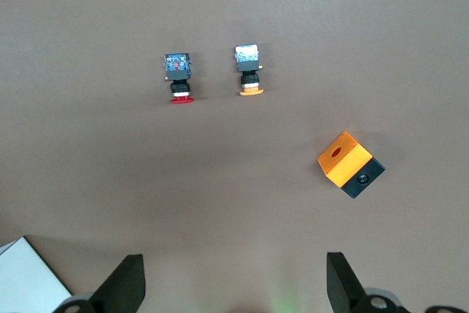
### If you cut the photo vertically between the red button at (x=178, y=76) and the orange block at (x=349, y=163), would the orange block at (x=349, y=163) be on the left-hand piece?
no

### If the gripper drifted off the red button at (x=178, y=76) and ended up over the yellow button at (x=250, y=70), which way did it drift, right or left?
right

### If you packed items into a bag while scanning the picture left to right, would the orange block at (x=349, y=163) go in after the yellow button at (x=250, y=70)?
yes

